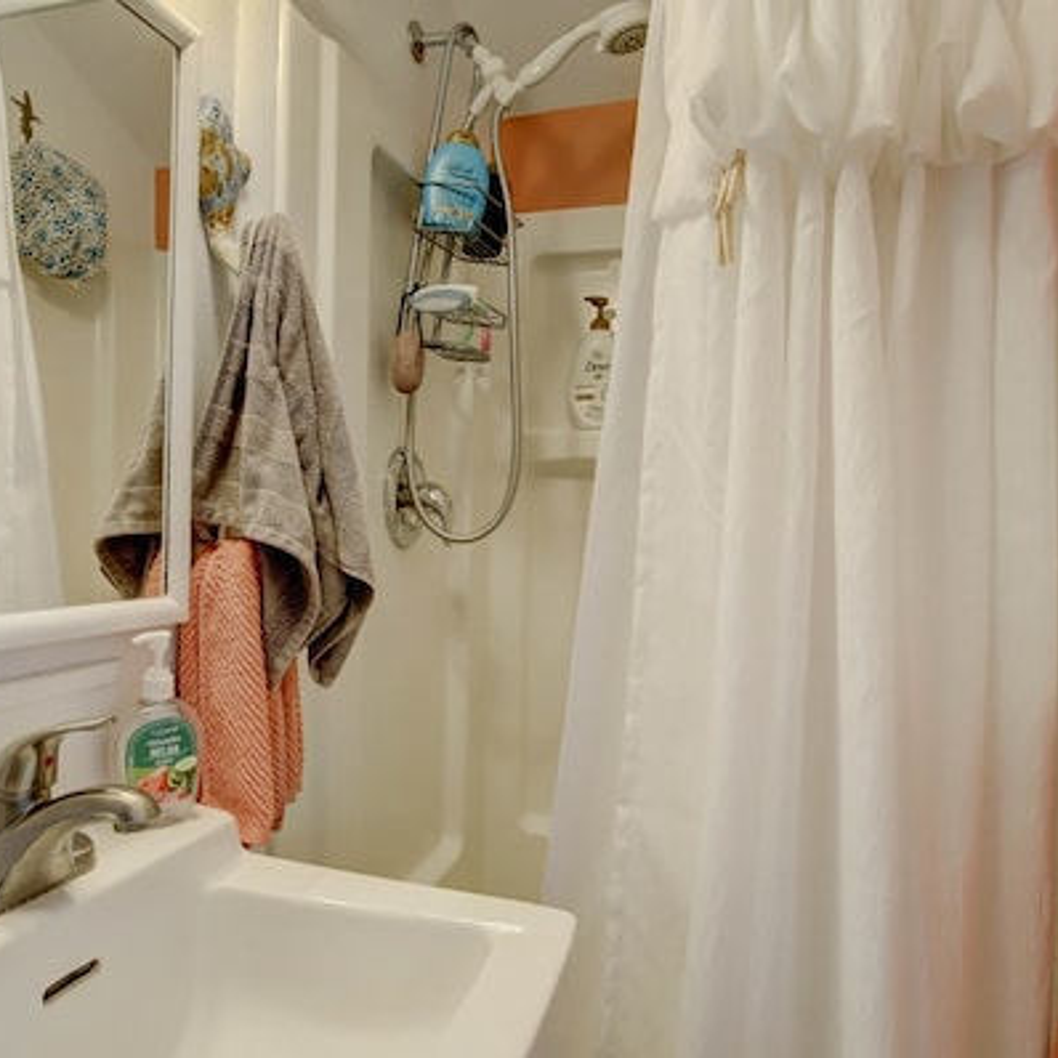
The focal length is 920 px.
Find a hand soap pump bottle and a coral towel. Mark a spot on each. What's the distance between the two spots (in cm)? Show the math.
Hand soap pump bottle: pixel (160, 737), depth ≈ 80.0 cm
Coral towel: pixel (237, 695), depth ≈ 87.6 cm
Offset in the image plane ≈ 5.6 cm
Depth offset = 87.6 - 80.0 = 7.6 cm
Total distance = √(offset in the image plane² + depth offset²) = √(5.6² + 7.6²) = 9.4 cm
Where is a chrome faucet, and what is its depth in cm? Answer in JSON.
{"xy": [22, 836], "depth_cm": 63.7}
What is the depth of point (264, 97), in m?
1.046
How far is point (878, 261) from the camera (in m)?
0.848
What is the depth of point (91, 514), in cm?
85.4
